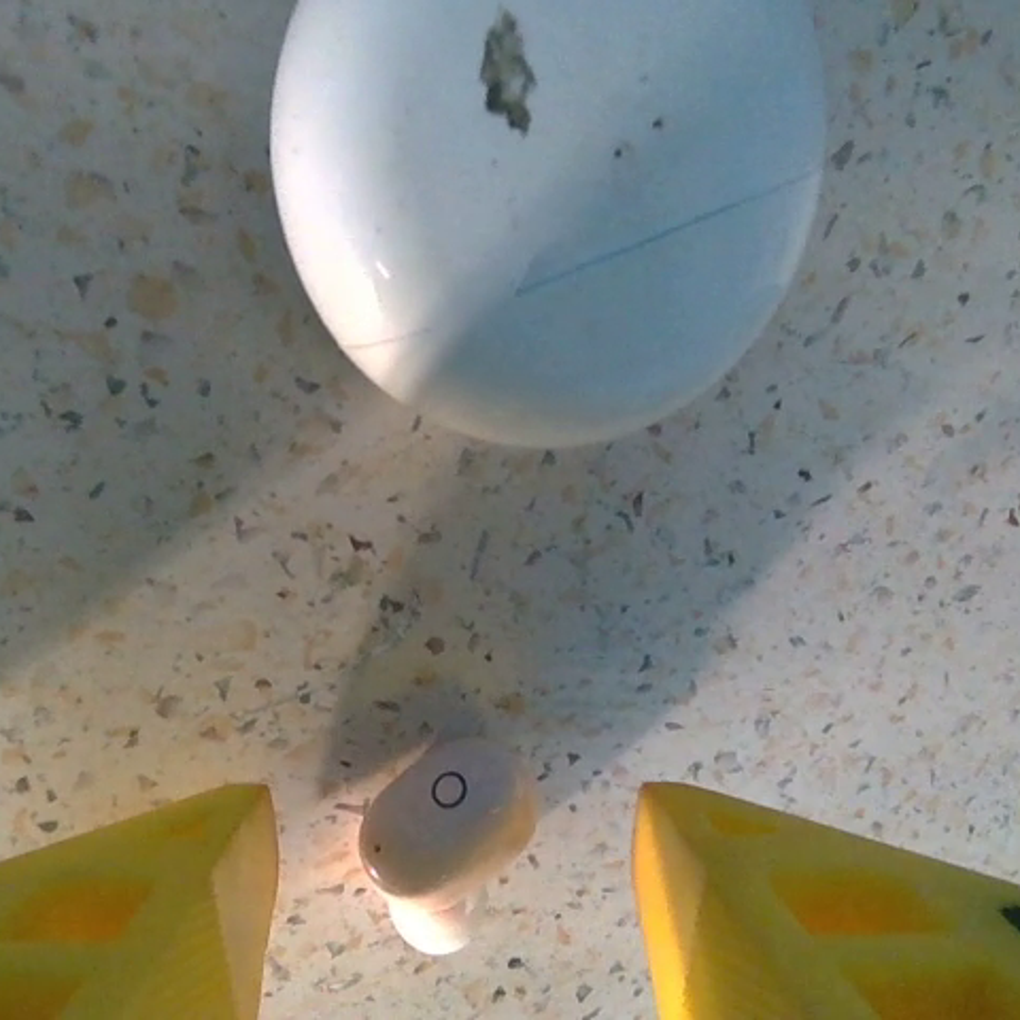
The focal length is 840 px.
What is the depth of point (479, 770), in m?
0.10
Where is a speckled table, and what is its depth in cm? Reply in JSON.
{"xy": [18, 428], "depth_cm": 7.7}
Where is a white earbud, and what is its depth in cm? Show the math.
Location: (445, 819)
Edges: (390, 916), (496, 742)
Size in the image = sqrt((496 - 390)**2 + (916 - 742)**2) = 204 px
True size ~ 2.6 cm
Depth = focal length * true size / size in the image = 840 * 2.6 / 204 = 10.7 cm
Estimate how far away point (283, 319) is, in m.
0.08
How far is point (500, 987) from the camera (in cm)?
11.7
